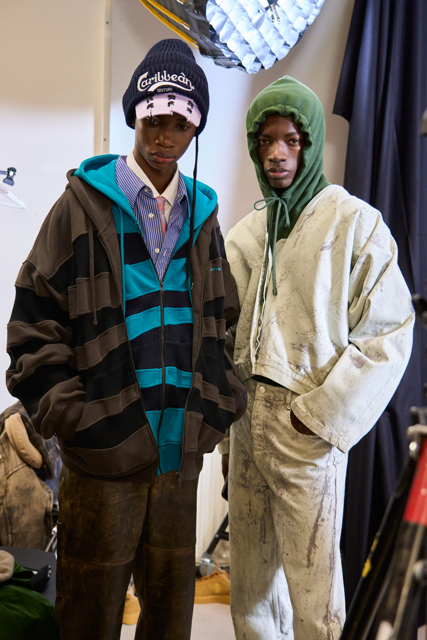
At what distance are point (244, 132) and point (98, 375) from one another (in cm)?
143

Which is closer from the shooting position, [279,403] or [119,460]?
[119,460]

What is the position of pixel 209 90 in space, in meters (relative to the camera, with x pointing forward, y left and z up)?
(2.14, 0.02, 0.97)

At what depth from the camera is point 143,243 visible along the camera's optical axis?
1118 mm

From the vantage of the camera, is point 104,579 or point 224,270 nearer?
point 104,579

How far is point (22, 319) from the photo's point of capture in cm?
104

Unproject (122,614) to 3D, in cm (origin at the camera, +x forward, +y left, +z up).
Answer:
(112, 20, -65)

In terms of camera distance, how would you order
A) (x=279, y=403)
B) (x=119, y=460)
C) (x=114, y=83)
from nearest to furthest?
(x=119, y=460), (x=279, y=403), (x=114, y=83)

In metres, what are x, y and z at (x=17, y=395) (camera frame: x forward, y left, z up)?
(1.04, 0.40, -0.16)

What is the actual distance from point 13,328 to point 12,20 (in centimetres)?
166

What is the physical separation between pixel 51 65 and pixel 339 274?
1617mm

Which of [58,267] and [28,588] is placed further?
[28,588]

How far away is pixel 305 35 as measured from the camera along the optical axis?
77.8 inches

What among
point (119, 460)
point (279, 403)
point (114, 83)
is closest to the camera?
point (119, 460)

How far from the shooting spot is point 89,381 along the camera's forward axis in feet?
3.46

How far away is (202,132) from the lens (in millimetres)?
2137

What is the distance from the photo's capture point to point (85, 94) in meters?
2.12

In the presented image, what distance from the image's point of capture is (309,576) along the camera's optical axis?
116 centimetres

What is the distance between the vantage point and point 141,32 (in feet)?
6.67

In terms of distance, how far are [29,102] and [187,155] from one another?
2.25 ft

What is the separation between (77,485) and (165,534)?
0.75 ft

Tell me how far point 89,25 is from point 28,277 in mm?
1533

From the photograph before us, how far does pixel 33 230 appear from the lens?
2170 millimetres
